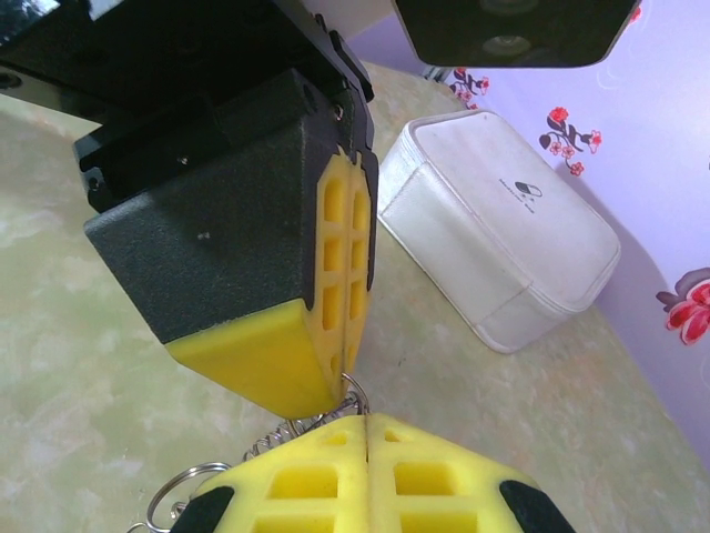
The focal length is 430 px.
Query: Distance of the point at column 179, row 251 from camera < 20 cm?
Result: Yes
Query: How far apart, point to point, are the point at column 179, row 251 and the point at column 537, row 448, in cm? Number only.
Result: 41.0
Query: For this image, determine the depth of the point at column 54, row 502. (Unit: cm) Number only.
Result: 22.3
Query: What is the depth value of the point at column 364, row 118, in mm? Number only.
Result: 117
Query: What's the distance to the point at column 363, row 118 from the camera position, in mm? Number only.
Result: 117
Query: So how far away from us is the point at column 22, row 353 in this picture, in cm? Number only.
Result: 25.3
